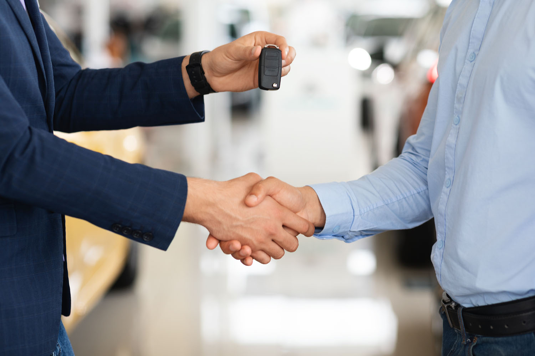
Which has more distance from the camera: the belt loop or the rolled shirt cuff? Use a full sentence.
Measured from the camera, the farther of the rolled shirt cuff and the belt loop is the rolled shirt cuff.
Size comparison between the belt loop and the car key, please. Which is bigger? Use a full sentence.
Size-wise, of the belt loop and the car key, the bigger one is the car key.
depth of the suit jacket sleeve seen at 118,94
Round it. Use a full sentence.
The suit jacket sleeve seen at 118,94 lies at roughly 1.3 metres from the camera.
